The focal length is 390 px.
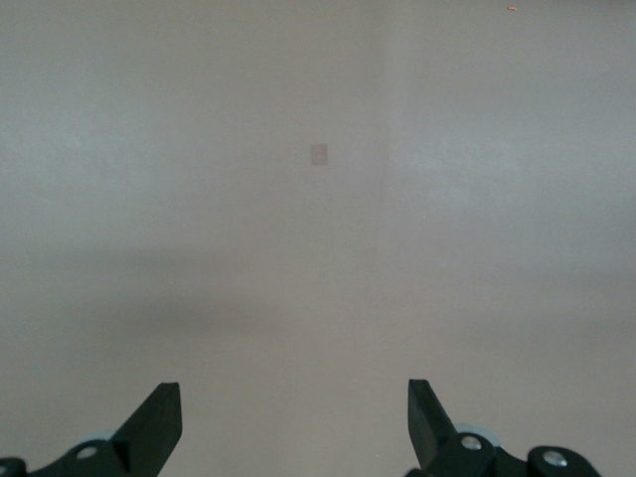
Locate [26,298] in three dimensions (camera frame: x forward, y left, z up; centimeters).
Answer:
(55.4, 42.8, -8.1)

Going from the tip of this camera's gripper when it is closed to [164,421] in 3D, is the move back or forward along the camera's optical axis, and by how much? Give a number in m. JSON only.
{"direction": "back", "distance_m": 0.029}

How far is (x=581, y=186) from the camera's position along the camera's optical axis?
0.56 metres

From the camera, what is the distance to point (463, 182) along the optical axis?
553 mm

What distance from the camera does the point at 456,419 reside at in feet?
1.96

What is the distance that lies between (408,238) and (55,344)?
21.40 inches

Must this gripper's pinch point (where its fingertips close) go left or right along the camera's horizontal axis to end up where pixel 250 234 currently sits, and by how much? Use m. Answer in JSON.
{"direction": "left", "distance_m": 0.090}

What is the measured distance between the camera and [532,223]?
56.4cm

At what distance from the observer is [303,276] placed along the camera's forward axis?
563 millimetres

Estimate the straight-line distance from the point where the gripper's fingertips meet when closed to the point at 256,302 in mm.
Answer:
410

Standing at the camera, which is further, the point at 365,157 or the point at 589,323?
the point at 589,323

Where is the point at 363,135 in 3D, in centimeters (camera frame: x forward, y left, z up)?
(54.1, -5.9, 15.1)

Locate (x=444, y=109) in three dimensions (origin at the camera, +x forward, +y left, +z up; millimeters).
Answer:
(540, -174, 187)

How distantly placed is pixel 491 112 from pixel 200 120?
1.342 ft

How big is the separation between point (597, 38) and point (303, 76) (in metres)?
0.41

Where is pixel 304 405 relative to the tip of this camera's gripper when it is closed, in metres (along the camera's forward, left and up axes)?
(0.423, 0.015, -0.187)

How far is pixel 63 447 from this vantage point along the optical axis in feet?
1.91

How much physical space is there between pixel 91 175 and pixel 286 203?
27.6 cm

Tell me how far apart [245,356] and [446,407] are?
0.32 metres

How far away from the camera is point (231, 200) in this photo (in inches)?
21.51

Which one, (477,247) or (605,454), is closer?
(477,247)

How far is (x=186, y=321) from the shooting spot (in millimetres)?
565

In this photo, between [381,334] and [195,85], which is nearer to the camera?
[195,85]

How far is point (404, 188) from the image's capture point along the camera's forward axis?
552 millimetres

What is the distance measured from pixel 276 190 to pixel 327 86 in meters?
0.16
